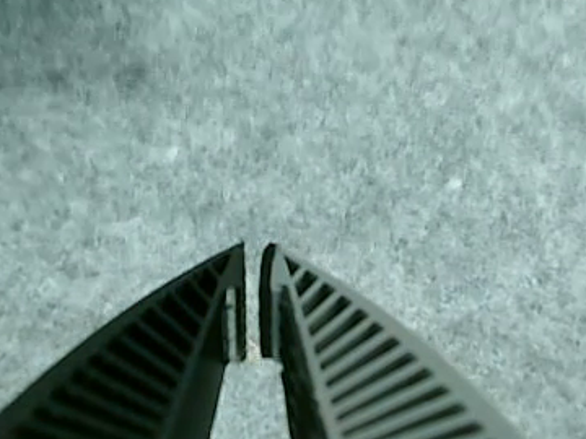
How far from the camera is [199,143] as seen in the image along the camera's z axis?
16.8 centimetres

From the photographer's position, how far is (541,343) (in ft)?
0.648

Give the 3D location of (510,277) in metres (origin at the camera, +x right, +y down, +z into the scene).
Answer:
(0.056, 0.015, 0.194)

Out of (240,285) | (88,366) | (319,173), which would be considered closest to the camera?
(88,366)

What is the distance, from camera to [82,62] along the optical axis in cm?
15.9

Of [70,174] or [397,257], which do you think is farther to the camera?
[397,257]

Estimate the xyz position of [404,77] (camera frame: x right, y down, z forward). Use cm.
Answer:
(2.8, -3.6, 18.3)

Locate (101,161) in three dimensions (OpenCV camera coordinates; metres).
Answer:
(-0.042, -0.013, 0.162)

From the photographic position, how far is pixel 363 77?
0.589 ft

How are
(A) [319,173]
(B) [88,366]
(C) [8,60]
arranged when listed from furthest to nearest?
(A) [319,173] > (C) [8,60] > (B) [88,366]

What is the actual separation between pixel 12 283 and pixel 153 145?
0.042 metres

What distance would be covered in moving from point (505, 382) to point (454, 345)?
18mm

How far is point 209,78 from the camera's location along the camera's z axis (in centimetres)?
16.8

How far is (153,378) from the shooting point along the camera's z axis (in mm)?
100

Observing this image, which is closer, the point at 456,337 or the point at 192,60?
the point at 192,60

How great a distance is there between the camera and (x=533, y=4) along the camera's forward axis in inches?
7.58

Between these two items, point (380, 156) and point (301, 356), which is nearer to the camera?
point (301, 356)

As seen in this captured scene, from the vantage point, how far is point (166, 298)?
11.6 centimetres

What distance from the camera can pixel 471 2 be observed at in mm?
187

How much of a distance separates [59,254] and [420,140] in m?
0.091

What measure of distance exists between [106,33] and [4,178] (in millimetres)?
39

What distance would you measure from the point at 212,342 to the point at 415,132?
0.092m
